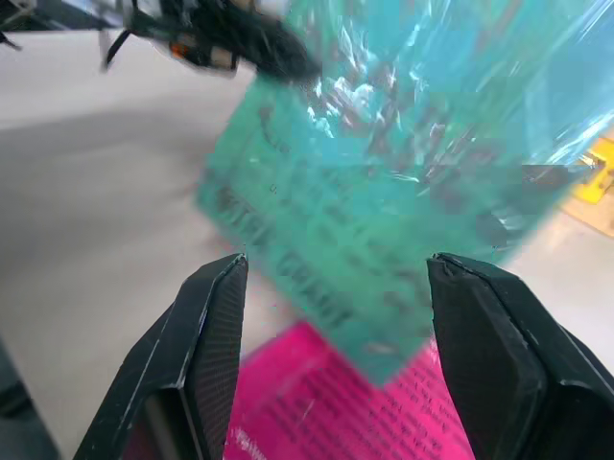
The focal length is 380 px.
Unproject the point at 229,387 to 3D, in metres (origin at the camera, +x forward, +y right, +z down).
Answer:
(0.079, -0.015, 0.033)

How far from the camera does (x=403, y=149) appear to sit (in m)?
0.202

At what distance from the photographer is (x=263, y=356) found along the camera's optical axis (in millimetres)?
211

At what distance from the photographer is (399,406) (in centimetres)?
20.3

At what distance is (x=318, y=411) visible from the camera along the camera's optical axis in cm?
19.5

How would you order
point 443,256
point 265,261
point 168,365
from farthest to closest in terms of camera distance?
point 265,261 > point 443,256 > point 168,365

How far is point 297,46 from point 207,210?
0.405ft

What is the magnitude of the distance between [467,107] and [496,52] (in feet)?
0.089

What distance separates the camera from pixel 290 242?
235 mm

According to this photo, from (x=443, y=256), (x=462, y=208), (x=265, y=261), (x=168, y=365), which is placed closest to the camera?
(x=168, y=365)

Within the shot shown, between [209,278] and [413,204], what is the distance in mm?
145

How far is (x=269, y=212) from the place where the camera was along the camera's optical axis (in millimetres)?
243

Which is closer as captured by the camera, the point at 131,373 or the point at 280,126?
the point at 131,373

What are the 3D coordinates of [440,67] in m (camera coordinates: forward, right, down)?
(0.190, 0.070, -0.082)

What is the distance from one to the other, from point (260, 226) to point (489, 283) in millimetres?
184

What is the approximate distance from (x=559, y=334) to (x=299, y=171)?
0.597 feet

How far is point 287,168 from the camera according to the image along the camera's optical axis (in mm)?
235

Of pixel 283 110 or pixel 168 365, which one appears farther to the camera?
pixel 283 110

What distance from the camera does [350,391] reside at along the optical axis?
0.673 ft

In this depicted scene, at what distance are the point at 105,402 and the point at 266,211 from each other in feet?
0.621

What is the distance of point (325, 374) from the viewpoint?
0.688 feet

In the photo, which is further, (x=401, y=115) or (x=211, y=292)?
(x=401, y=115)

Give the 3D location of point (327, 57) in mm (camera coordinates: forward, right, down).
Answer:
(217, 15, -99)
